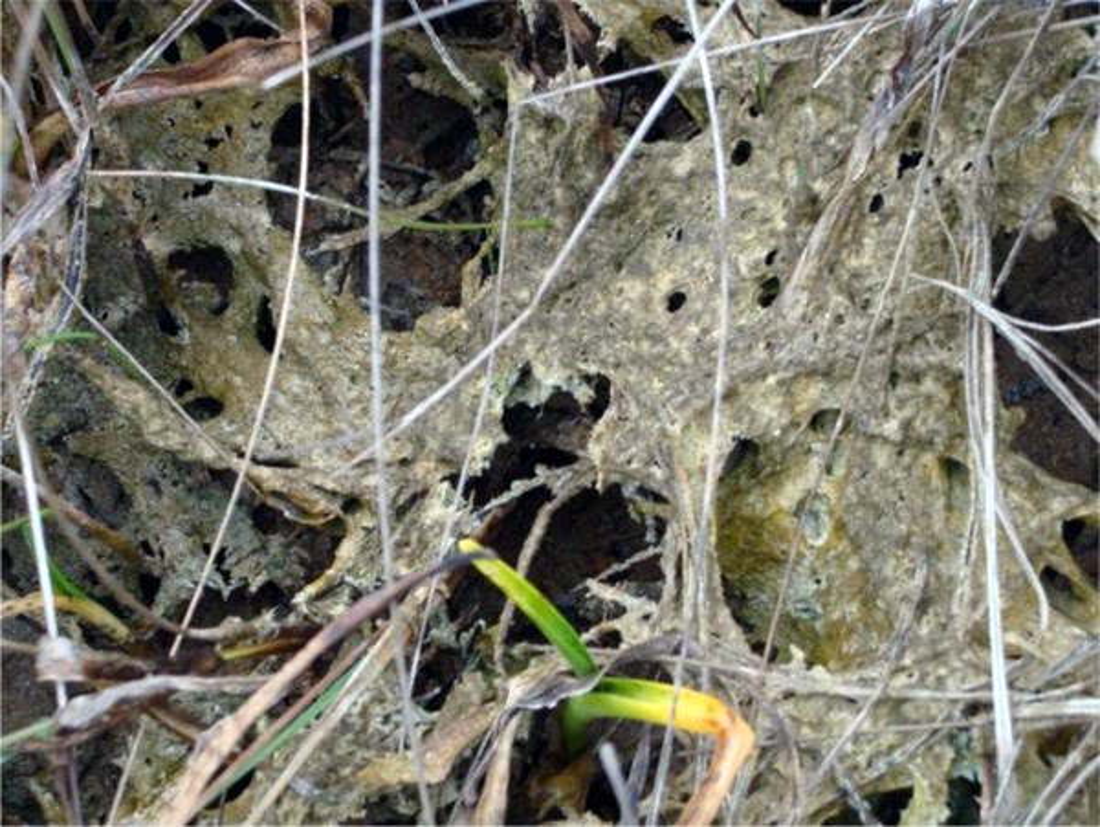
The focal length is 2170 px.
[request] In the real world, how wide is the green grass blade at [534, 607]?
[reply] 0.005 meters
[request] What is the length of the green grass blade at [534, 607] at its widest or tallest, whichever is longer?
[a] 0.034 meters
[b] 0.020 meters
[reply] a
